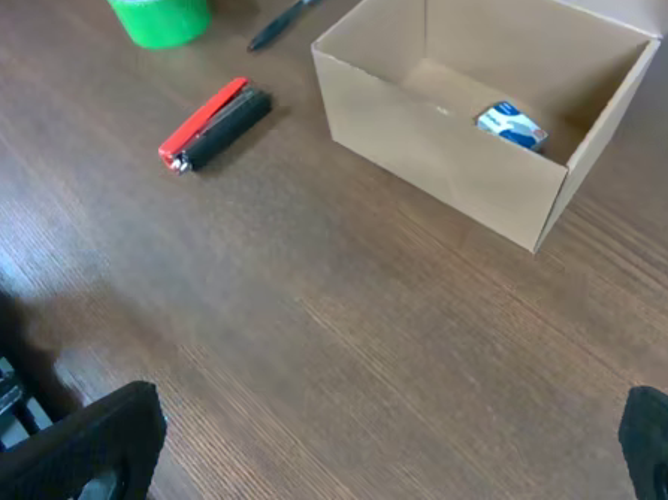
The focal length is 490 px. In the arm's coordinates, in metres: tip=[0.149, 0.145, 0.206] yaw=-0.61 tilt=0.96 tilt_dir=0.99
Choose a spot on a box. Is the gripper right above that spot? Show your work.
Box: at (475, 35)
Where the gripper would land: (410, 478)
Gap right in the image ≈ 0.060 m
Gap up in the image ≈ 0.333 m
Image right, in the arm's axes = (cos(yaw), sin(yaw)) = (cos(-0.61), sin(-0.61)) = (0.820, -0.573)
Image up, in the arm's axes = (-sin(yaw), cos(yaw)) = (0.573, 0.820)
Move = gap right * image right + gap up * image up = 0.060 * (0.820, -0.573) + 0.333 * (0.573, 0.820) = (0.240, 0.239) m
Target = tip + move = (0.149, 0.145) + (0.240, 0.239) = (0.389, 0.384) m
Distance to move = sqrt(0.240^2 + 0.239^2) = 0.339 m
Lined up (within 0.02 m)? 0.339 >= 0.02, so no
